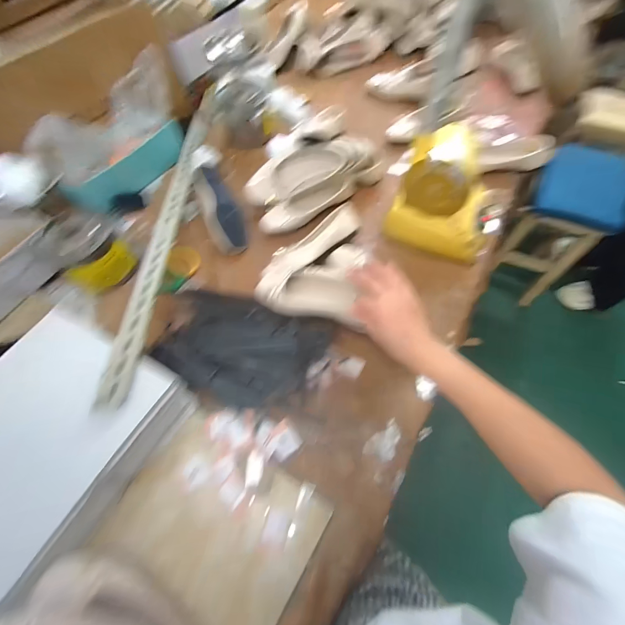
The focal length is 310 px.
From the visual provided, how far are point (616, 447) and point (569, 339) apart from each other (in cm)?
55.4

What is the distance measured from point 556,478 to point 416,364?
0.586 ft

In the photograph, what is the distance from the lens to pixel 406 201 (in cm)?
64.9

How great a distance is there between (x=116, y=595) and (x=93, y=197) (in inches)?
29.84

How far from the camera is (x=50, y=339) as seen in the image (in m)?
0.564

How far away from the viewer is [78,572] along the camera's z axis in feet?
1.258

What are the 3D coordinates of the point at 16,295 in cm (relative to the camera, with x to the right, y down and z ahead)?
(-59.8, -3.5, 63.5)

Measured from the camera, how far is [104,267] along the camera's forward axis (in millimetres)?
619

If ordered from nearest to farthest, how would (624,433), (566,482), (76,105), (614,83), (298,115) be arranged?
(566,482) < (76,105) < (298,115) < (624,433) < (614,83)

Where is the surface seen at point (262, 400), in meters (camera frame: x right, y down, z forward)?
(-0.085, 0.150, 0.534)

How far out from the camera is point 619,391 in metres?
1.462

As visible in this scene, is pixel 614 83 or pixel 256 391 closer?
pixel 256 391

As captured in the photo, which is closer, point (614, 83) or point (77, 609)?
point (77, 609)

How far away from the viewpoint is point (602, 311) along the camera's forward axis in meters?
1.373

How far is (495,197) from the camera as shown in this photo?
78.6 cm

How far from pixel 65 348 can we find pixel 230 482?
41.0 centimetres

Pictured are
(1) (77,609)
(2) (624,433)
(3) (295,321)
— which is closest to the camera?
(1) (77,609)

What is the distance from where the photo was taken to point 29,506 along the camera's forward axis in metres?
0.594

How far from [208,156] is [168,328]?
471 mm

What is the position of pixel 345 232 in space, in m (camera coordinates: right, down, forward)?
(0.070, -0.171, 0.667)

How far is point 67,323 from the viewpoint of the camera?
58.9cm

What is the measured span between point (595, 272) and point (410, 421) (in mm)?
1409

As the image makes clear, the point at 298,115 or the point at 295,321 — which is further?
the point at 298,115
